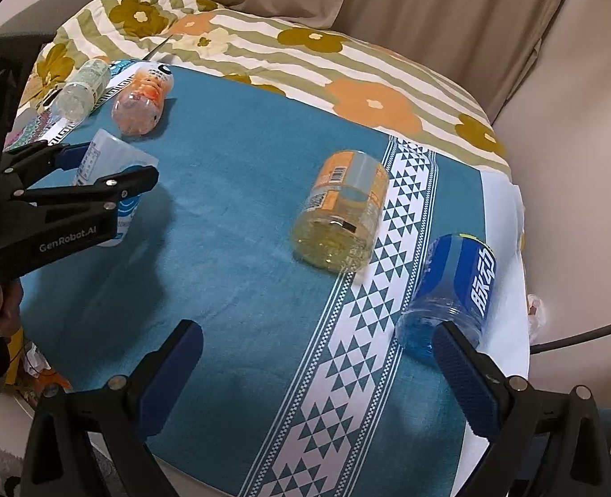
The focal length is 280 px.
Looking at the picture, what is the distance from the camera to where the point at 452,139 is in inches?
26.30

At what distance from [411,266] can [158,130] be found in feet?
1.009

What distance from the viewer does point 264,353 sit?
180 millimetres

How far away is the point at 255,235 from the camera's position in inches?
8.78

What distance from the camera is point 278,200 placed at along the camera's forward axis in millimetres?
243

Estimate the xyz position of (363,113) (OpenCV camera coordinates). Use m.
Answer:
(0.152, -0.359, 0.655)

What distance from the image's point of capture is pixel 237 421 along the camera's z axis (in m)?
0.154

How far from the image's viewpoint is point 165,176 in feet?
0.773

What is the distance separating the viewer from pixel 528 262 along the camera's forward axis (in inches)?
25.82

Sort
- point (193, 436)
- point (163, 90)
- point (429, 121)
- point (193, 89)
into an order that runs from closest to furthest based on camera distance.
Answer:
point (193, 436) < point (163, 90) < point (193, 89) < point (429, 121)

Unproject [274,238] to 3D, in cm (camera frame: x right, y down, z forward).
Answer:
(-2.5, -0.8, 22.5)

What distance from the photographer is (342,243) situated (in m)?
0.184

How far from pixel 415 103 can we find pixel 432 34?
0.636 metres

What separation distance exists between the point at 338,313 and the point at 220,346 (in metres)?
0.091

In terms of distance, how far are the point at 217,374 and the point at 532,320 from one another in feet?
2.450

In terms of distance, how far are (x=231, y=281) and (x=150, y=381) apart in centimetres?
13.6

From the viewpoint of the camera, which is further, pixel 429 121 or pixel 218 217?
pixel 429 121

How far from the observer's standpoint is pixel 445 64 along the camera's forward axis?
3.290 feet

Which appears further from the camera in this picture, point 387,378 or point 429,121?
point 429,121

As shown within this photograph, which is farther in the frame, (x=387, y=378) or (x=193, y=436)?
(x=387, y=378)

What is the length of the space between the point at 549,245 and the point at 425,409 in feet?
2.480

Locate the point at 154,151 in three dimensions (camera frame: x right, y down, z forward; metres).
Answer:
(-0.162, -0.103, 0.249)

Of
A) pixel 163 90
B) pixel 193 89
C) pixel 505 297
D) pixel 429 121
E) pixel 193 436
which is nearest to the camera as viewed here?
pixel 193 436
